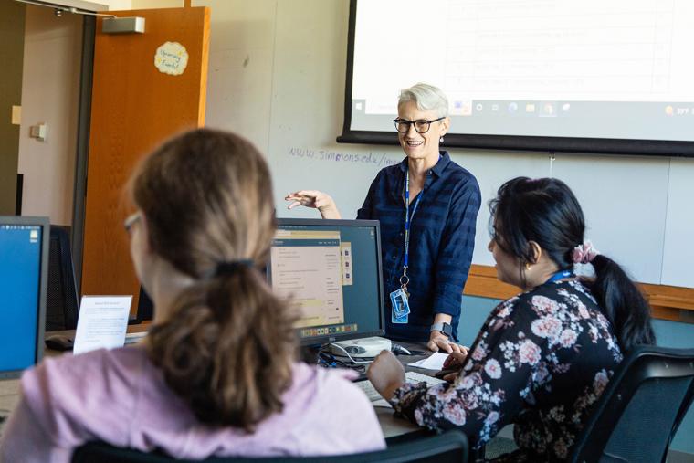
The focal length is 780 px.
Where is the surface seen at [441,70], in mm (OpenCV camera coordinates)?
(424, -722, 3521)

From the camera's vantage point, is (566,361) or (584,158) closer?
(566,361)

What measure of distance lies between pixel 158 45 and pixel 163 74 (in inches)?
6.7

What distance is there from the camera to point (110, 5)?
15.6ft

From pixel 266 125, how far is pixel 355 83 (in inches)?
23.9

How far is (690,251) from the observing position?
3.06 meters

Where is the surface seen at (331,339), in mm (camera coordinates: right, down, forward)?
(-39, 282, 2051)

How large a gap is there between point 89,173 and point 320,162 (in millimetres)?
1523

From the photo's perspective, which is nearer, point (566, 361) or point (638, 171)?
point (566, 361)

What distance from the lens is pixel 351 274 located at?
2.12 metres

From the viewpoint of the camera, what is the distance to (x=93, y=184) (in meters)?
4.56

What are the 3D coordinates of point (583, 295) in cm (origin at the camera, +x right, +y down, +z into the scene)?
(49, 13, 161)

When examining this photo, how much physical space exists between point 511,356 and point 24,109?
498 cm

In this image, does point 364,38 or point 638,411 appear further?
point 364,38

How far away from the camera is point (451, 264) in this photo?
8.09 ft

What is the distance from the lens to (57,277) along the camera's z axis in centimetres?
242

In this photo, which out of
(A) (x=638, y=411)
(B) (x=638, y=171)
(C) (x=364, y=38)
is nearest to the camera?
(A) (x=638, y=411)

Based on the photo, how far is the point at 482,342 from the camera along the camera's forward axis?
1528mm

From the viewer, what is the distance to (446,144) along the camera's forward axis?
11.5 ft

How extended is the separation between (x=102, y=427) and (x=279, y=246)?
3.69 ft

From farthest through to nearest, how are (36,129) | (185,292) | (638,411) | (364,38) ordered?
(36,129) → (364,38) → (638,411) → (185,292)

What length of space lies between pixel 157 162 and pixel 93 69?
13.4 feet

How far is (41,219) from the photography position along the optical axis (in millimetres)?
1521
